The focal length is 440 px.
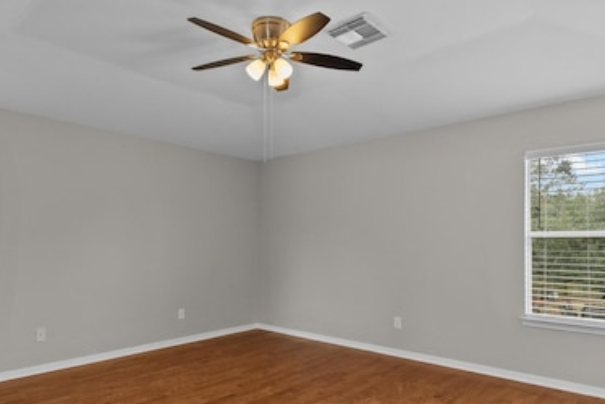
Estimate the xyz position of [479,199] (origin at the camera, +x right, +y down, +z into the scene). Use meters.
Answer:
(1.73, -0.01, 4.34)

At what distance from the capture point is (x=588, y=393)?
139 inches

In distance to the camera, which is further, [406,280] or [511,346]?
[406,280]

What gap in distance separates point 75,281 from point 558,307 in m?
4.64

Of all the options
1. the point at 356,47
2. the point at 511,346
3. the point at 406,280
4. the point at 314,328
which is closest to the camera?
the point at 356,47

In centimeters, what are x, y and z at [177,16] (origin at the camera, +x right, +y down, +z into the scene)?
(-80, -117, 292)

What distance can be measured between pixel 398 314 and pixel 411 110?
7.16ft

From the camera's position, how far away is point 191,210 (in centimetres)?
566

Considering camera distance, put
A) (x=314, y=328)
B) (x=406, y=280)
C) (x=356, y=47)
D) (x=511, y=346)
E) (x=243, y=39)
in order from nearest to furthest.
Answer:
(x=243, y=39) < (x=356, y=47) < (x=511, y=346) < (x=406, y=280) < (x=314, y=328)

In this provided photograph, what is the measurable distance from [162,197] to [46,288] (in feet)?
5.32

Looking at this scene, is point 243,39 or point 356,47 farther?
point 356,47

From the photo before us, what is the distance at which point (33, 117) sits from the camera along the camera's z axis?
4366 mm

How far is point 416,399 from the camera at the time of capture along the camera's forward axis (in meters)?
3.45

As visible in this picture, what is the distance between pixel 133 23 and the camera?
300 cm

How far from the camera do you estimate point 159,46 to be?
131 inches

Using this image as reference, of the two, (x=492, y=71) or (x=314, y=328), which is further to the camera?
(x=314, y=328)

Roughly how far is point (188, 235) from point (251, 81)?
2.33 meters

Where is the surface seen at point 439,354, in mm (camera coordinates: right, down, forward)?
(1416, 1592, 4467)

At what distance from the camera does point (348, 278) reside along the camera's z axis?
5.37 m

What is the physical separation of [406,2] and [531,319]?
2879mm

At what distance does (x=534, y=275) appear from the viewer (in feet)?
13.0

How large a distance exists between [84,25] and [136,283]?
9.65 feet

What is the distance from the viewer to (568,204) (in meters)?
3.83
